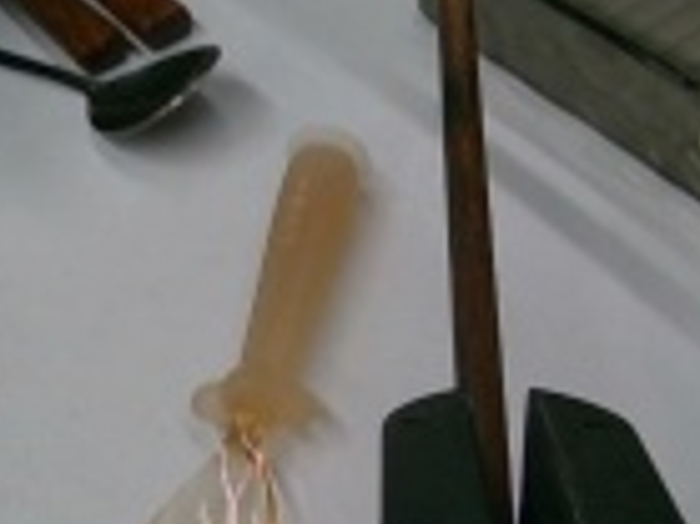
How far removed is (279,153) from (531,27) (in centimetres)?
7.2

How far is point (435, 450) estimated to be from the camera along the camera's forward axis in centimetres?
9.3

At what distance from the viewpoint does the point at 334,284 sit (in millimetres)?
259

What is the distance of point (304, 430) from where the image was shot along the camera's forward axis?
0.759 feet

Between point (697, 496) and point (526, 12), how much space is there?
13.1 cm

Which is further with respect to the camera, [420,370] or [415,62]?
[415,62]

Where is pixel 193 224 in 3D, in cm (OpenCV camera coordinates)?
(-3.9, -0.9, 28.2)

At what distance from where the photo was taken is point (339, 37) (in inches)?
12.86

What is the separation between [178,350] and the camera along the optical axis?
0.25m

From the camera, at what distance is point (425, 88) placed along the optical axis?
30.3 centimetres

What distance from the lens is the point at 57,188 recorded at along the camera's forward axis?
30.0 centimetres

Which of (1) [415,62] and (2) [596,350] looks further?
(1) [415,62]

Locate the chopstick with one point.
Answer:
(465,249)

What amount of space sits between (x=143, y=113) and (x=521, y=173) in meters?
0.10

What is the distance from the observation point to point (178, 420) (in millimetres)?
239

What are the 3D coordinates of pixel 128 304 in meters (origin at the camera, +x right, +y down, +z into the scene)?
(-0.053, 0.011, 0.266)

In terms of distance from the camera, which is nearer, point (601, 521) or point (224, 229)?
point (601, 521)

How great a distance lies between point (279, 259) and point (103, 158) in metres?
0.08
